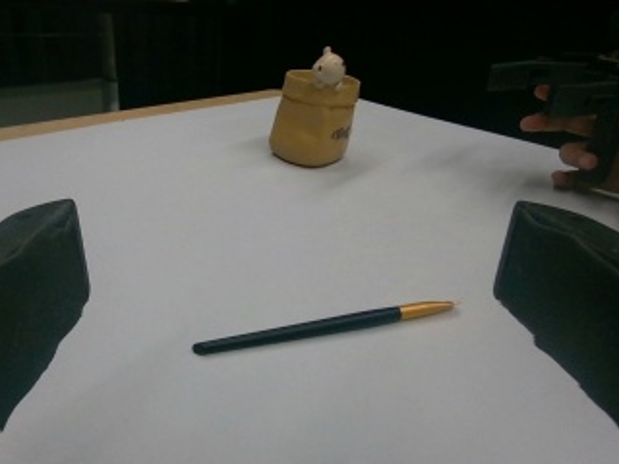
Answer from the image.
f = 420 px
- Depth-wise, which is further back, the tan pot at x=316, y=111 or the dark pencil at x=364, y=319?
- The tan pot.
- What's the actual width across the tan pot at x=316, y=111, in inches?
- 3.0 in.
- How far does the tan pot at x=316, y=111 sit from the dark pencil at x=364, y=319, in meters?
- 0.229 m.
